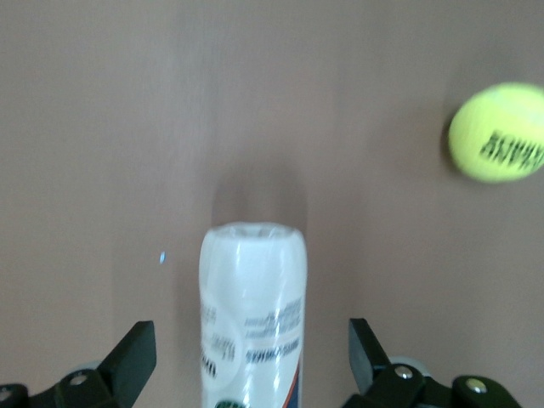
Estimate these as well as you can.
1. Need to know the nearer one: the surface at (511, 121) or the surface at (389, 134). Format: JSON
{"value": "surface at (511, 121)"}
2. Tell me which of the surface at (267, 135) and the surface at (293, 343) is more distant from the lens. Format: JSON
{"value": "surface at (267, 135)"}
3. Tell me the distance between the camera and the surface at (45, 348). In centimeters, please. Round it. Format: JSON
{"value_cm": 26}
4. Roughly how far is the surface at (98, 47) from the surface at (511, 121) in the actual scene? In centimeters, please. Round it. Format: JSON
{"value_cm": 29}
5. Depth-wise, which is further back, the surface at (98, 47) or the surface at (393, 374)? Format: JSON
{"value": "surface at (98, 47)"}
